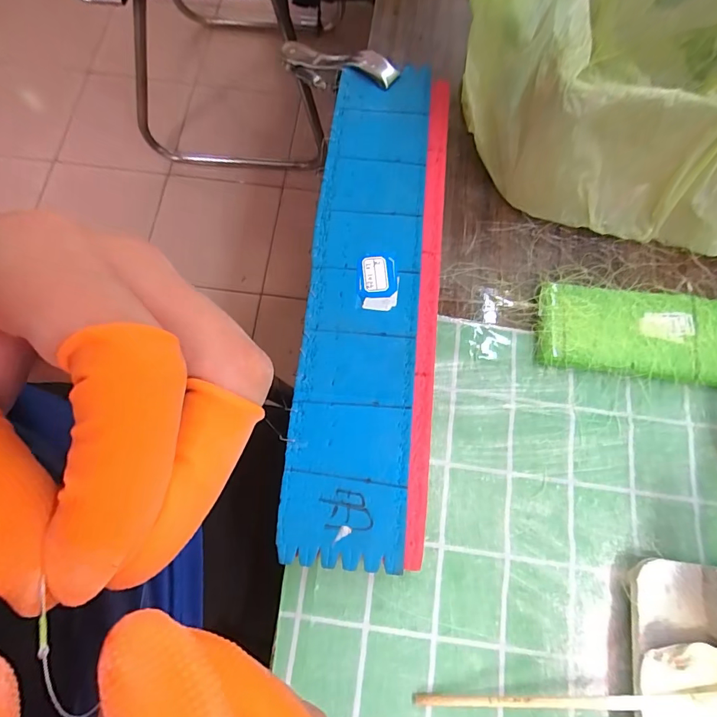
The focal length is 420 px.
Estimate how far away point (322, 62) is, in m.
0.338
